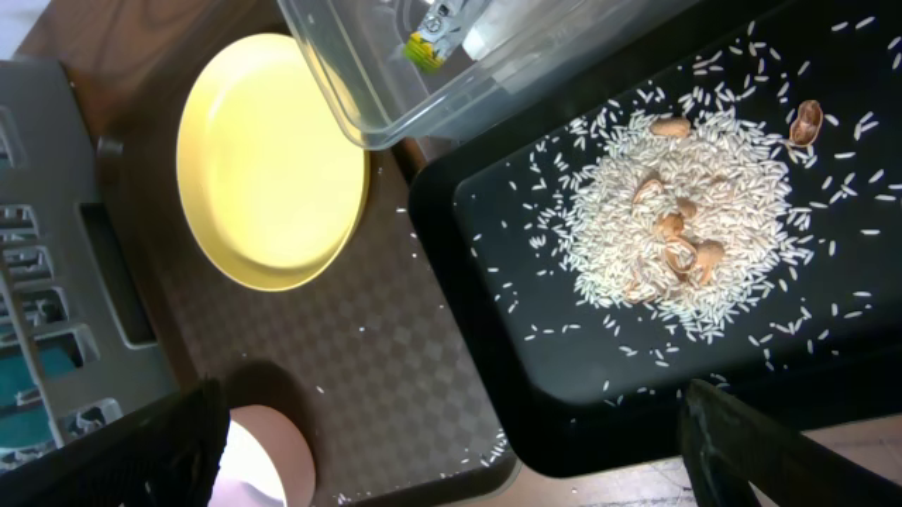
Q: Must the end effector translate rightward to align with the pale-yellow plate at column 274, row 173? Format: JSON
A: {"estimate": false}
Q: Give the lateral move that would center the gripper on the grey dish rack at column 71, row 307. Measure in cm. Format: JSON Positive means right.
A: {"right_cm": -32.3}
Q: Would a 50 centimetres advance of the TCP along its approach vector fall short of the grey dish rack? Format: JSON
A: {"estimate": false}
